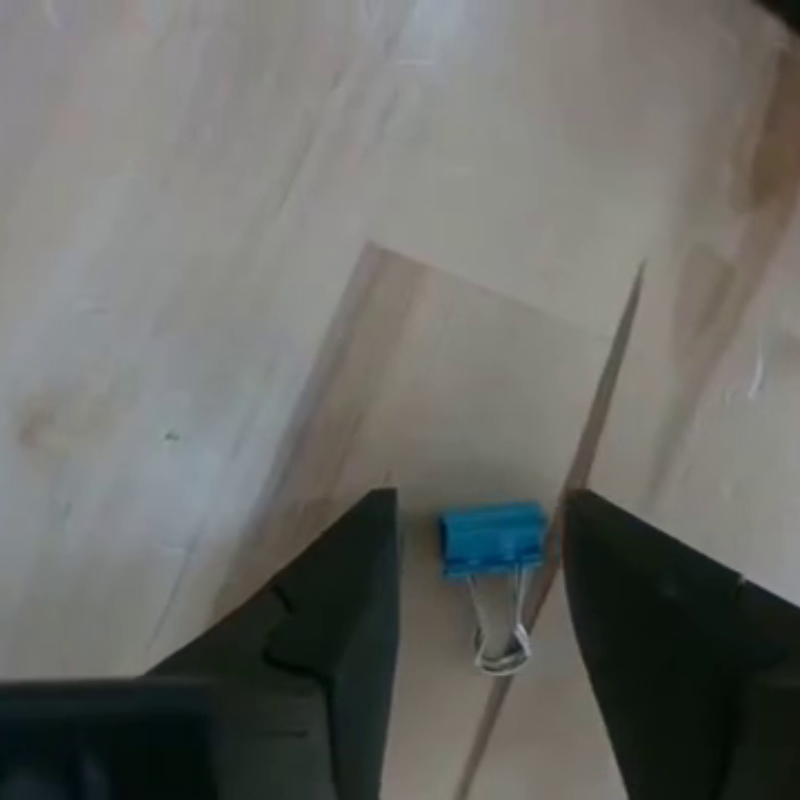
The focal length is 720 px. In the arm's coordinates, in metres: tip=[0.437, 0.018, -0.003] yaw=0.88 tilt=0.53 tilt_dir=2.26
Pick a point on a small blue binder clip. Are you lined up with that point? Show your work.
Small blue binder clip: pixel (492, 541)
Going straight down, the gripper lands at: (496, 517)
Gap right in the image ≈ -0.001 m
Gap up in the image ≈ -0.003 m
Image right, in the arm's axes = (cos(yaw), sin(yaw)) = (cos(0.88), sin(0.88)) = (0.637, 0.771)
Image up, in the arm's axes = (-sin(yaw), cos(yaw)) = (-0.771, 0.637)
Move = gap right × image right + gap up × image up = -0.001 × (0.637, 0.771) + (-0.003) × (-0.771, 0.637) = (0.002, -0.003) m
Goal = tip + move = (0.437, 0.018) + (0.002, -0.003) = (0.439, 0.015) m
Length of the move = √(0.002² + (-0.003)²) = 0.004 m
Lined up (within 0.02 m)? 0.004 < 0.02, so yes
